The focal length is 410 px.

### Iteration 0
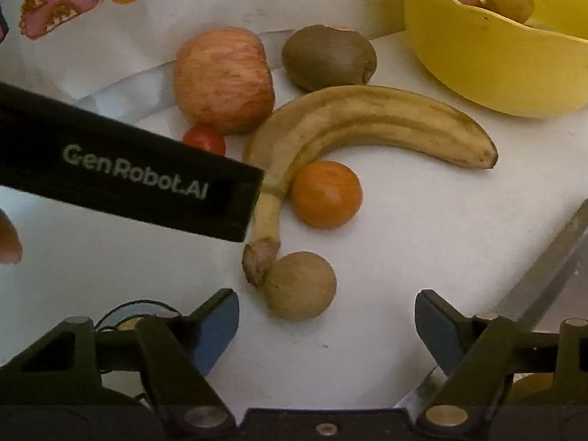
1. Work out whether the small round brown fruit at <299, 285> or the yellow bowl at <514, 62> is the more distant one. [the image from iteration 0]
yellow bowl
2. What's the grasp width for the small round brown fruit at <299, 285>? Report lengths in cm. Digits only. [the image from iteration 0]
3

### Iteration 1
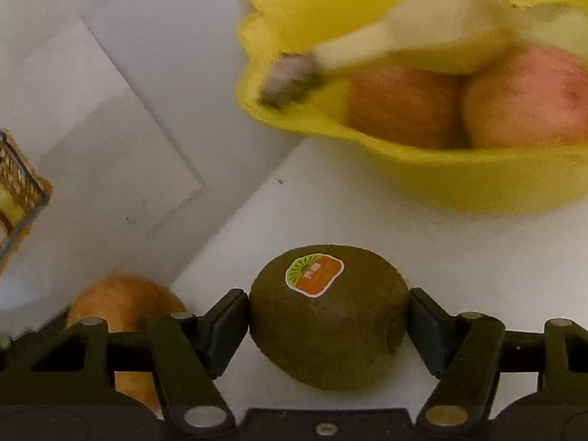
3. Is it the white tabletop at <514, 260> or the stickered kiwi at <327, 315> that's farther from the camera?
white tabletop
